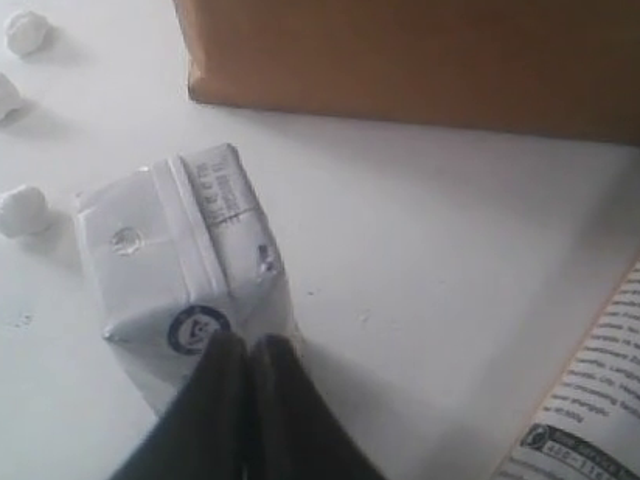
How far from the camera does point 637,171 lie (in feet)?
0.96

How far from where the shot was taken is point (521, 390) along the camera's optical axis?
0.25 metres

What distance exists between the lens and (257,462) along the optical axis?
0.09 meters

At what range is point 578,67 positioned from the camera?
0.26 m

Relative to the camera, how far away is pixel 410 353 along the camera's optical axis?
26.2cm

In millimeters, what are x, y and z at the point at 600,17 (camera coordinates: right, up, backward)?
(85, 68, -240)

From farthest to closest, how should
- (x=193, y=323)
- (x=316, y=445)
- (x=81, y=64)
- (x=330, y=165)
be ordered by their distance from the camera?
(x=81, y=64), (x=330, y=165), (x=193, y=323), (x=316, y=445)

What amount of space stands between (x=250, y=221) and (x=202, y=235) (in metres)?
0.01

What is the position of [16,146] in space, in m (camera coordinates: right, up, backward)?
(-0.137, 0.042, -0.334)

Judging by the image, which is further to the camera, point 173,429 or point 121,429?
point 121,429

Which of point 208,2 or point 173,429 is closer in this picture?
point 173,429

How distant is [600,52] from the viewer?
0.25m

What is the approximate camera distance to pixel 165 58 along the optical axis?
0.36 meters

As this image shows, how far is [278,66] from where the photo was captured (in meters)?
0.30

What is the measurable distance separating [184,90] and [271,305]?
0.636ft

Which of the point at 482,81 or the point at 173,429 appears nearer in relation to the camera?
the point at 173,429

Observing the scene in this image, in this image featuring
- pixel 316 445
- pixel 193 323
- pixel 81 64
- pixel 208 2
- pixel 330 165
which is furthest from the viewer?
pixel 81 64

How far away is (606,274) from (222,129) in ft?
0.52

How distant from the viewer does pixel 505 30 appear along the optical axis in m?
0.25

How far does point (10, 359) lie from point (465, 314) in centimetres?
16.3

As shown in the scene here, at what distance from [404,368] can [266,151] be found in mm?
110

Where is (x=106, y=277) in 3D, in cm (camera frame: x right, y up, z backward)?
(-4.8, -0.8, -17.0)

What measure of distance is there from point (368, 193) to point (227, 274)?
140 millimetres
